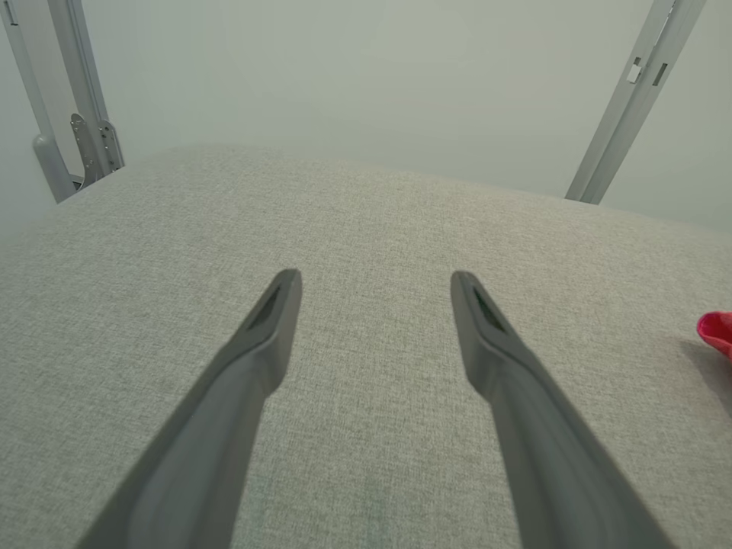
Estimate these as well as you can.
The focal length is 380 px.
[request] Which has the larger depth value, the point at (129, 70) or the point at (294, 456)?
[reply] point at (129, 70)
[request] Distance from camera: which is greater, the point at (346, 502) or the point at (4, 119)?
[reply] point at (4, 119)
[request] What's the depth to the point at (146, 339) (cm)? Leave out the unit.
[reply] 20.5
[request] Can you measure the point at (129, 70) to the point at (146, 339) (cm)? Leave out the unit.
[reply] 75.3
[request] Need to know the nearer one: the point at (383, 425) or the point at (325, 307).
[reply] point at (383, 425)
